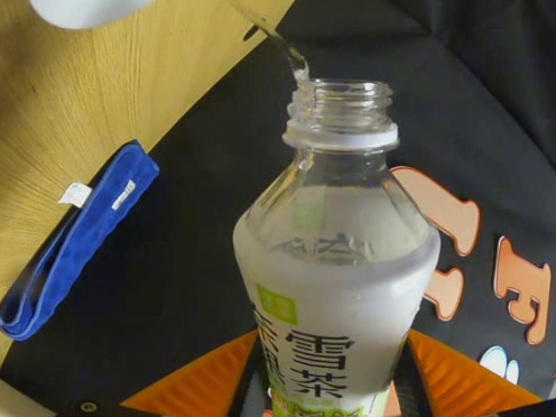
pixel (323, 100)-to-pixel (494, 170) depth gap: 76.3 cm
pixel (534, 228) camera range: 89.9 cm
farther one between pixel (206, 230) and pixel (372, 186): Pixel (206, 230)
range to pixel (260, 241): 8.2 cm
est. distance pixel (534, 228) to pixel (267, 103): 88.6 cm
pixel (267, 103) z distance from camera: 67.0 cm
